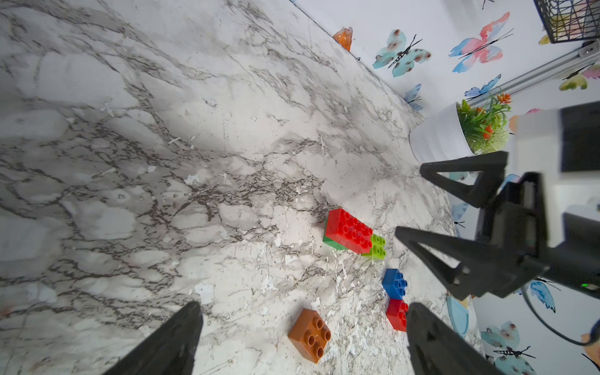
For alignment with the lime green brick at pixel 376,257, is a left correction of the hand required?
[A] Yes
[B] No
Answer: B
For alignment with the blue brick at pixel 394,284, is a left correction of the hand required?
[A] Yes
[B] No
Answer: B
would 7.6 centimeters of forward travel leave the gripper short of the blue brick at pixel 394,284
[A] No
[B] Yes
Answer: B
The lime green brick at pixel 376,257 — how far ahead of the fingertips along the approach axis?
[A] 7.5 centimeters
[B] 4.9 centimeters
[C] 17.5 centimeters
[D] 11.5 centimeters
Answer: C
